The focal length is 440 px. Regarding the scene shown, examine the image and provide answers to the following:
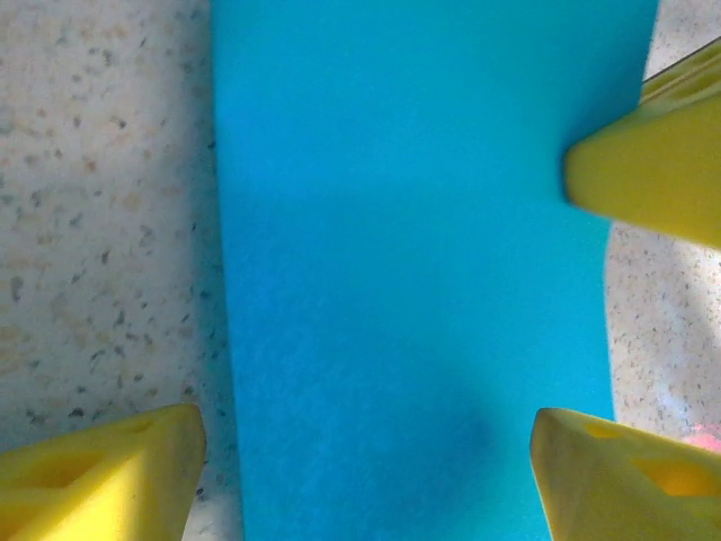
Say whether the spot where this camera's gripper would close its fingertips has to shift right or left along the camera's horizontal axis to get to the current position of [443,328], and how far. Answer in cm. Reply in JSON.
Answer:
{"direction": "right", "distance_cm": 2.0}

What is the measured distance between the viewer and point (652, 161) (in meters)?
0.091

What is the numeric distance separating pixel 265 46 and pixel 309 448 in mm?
98

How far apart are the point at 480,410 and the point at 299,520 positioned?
0.055 metres

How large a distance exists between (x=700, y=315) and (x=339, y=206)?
259mm

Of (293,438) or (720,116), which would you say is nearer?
(720,116)

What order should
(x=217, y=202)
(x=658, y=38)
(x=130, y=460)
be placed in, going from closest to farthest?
1. (x=130, y=460)
2. (x=217, y=202)
3. (x=658, y=38)

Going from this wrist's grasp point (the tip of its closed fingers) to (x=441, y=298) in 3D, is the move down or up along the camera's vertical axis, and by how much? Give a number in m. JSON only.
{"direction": "up", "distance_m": 0.027}

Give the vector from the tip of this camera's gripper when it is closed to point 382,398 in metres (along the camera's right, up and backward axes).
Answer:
(0.004, 0.001, -0.020)

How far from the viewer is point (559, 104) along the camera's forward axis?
111 mm

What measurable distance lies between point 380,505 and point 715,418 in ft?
0.831

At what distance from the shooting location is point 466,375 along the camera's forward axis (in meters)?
0.117

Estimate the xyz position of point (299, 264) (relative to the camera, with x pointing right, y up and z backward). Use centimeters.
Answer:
(-1.5, 0.1, -10.7)

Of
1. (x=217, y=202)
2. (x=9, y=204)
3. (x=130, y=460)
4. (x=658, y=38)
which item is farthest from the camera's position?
(x=658, y=38)

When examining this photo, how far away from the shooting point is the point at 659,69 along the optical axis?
25.2cm

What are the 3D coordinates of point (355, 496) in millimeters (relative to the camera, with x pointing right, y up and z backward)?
(-1, -58, -112)

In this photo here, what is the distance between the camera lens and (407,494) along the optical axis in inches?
4.54

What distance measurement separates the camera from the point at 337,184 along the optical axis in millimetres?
107

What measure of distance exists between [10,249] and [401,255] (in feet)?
0.282

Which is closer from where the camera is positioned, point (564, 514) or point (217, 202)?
point (564, 514)

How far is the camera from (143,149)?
0.345 feet

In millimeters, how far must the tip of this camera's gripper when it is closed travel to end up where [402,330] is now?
29

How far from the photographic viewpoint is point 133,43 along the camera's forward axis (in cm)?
10.6

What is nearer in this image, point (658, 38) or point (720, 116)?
point (720, 116)

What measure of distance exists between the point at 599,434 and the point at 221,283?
0.296ft

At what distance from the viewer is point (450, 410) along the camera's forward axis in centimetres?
11.7

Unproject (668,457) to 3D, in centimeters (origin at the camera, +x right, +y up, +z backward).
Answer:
(4.9, -3.0, -6.9)
